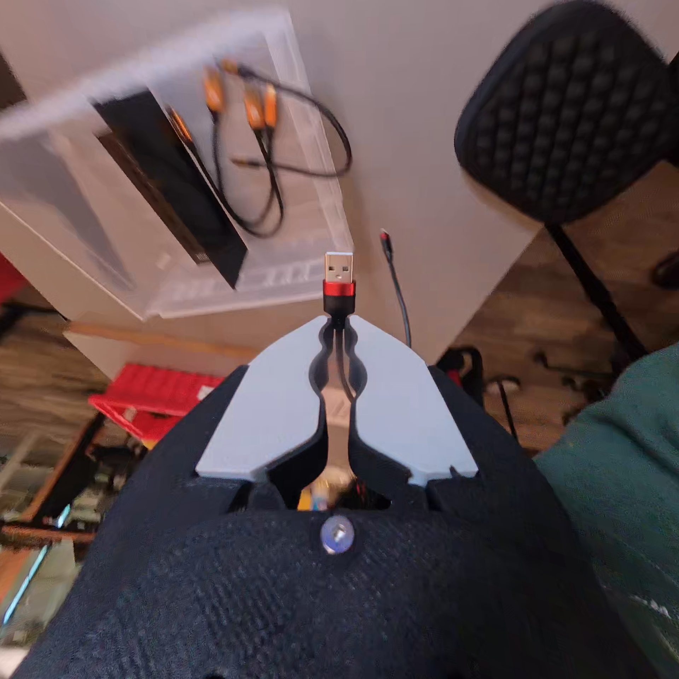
how much behind the red-collared metal USB plug at (338, 275) is the flat black box at (169, 184)
Options: 15 centimetres | 8 centimetres
Answer:
15 centimetres
how much behind pixel (441, 208) is pixel (497, 354)
Options: 222 centimetres | 144 centimetres
Answer:
144 centimetres
how much behind the white tabletop at (422, 121) is pixel (82, 366)
Options: 443 centimetres | 221 centimetres | 889 centimetres | 110 centimetres
Answer:
221 centimetres
how much behind pixel (294, 366) is pixel (393, 65)
Options: 21 centimetres | 7 centimetres | 10 centimetres | 14 centimetres
Answer:
14 centimetres
What's the distance from my viewpoint to pixel (211, 124)?
Options: 28 centimetres | 14 centimetres | 58 centimetres | 120 centimetres
Answer:
28 centimetres
I'd like the distance from the camera to pixel (85, 56).
Options: 25 centimetres | 90 centimetres | 171 centimetres | 48 centimetres
Answer:
25 centimetres
Work out how far pixel (294, 366) is from the flat black box at (169, 184).
Options: 14 centimetres | 28 centimetres | 7 centimetres
Answer:
28 centimetres
